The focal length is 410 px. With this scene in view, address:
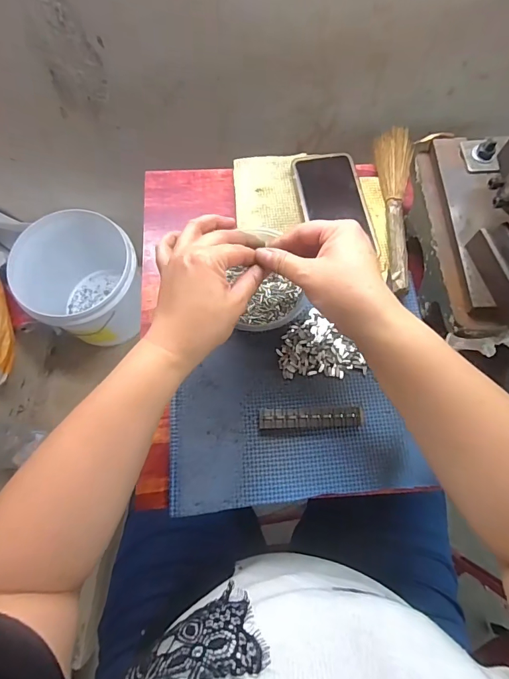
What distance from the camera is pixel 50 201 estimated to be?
0.929 metres

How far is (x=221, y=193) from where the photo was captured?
0.510m

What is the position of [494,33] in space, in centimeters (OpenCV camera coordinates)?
(29.8, -38.0, 50.3)

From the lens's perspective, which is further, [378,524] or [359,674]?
[378,524]

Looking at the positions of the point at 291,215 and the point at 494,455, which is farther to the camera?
the point at 291,215

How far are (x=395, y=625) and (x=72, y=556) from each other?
0.225 metres

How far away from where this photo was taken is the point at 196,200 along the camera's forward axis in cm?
50.9

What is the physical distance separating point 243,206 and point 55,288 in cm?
76.3

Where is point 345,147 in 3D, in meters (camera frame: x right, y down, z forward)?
(0.149, -0.315, 0.665)

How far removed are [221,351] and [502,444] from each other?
261mm

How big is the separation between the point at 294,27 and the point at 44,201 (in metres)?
0.682

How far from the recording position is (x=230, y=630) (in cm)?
25.0

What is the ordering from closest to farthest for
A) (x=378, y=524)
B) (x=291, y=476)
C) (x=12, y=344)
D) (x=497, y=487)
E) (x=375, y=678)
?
1. (x=375, y=678)
2. (x=497, y=487)
3. (x=291, y=476)
4. (x=378, y=524)
5. (x=12, y=344)

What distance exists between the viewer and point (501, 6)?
1.561 ft

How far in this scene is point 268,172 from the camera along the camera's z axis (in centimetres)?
51.5

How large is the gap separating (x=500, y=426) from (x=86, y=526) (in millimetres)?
306

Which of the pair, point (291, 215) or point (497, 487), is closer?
point (497, 487)

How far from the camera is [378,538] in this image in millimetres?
563

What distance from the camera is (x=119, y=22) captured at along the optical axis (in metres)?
0.539

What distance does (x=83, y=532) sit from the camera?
298 millimetres

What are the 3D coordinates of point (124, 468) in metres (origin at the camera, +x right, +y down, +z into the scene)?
(-0.101, 0.100, 0.315)

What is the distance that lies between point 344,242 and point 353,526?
44.7cm

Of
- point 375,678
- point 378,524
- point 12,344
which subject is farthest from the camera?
point 12,344
